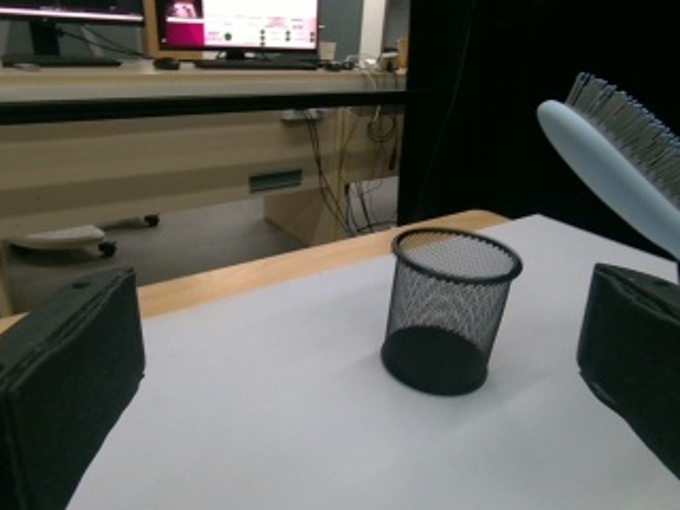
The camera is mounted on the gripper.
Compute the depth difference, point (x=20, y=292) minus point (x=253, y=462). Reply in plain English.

Seen from the camera, point (x=20, y=292) lies further off than point (x=253, y=462) by about 49.3 inches.

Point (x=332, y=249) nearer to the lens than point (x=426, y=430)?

no

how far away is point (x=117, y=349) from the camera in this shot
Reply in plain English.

The distance between the lens and point (x=117, y=349) is 3.1 inches.

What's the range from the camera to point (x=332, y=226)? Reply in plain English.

The distance between the lens and point (x=332, y=226) is 72.9 inches.

